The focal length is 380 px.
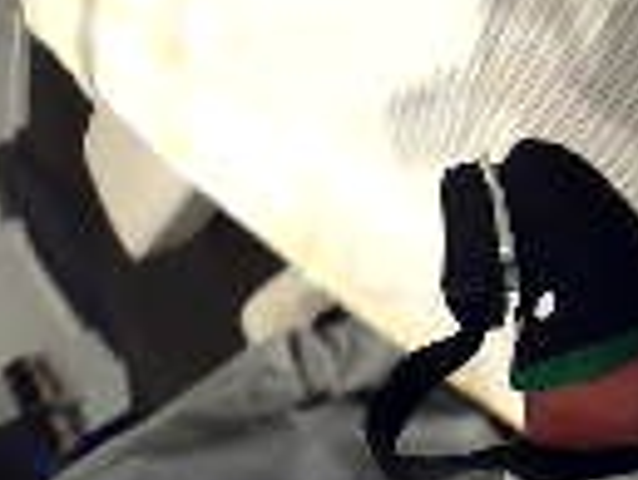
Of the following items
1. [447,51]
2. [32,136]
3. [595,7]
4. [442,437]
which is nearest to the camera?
[595,7]

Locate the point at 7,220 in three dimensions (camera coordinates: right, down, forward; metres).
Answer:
(-2.781, -0.054, 2.858)

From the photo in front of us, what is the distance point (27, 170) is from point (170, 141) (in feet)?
9.133

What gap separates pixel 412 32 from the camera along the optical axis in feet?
0.523

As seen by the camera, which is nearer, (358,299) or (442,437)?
(358,299)

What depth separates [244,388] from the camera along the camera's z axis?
1.501ft

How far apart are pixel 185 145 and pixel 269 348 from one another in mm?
307

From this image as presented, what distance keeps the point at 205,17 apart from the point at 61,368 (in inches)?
107.96

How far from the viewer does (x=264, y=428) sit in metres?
0.408

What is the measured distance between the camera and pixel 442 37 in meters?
0.153

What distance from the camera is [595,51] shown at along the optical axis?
11.7cm

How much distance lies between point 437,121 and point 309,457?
14.25 inches

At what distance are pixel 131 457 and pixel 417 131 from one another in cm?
43.4

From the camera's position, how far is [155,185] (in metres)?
0.903

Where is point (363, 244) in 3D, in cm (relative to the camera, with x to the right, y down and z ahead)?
(2.6, 0.3, 22.7)

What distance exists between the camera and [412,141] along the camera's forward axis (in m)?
0.182

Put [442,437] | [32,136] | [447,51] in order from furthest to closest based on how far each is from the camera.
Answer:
[32,136]
[442,437]
[447,51]

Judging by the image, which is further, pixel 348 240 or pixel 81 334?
pixel 81 334

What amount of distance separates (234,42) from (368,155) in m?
0.123

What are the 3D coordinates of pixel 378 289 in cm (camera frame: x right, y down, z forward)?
(3.6, 3.1, 23.4)

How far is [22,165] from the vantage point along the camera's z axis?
2.295m

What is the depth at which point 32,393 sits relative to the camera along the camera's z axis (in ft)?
6.444

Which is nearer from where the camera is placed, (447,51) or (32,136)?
(447,51)
